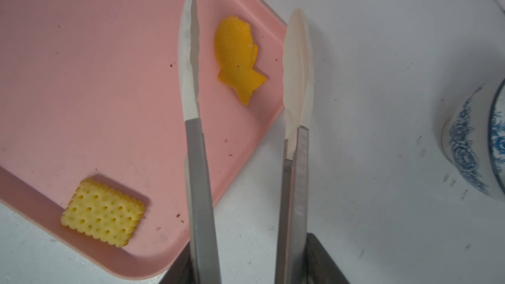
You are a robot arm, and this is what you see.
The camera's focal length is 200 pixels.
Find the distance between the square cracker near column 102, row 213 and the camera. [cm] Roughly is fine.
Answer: 14 centimeters.
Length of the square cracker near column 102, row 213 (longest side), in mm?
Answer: 48 millimeters.
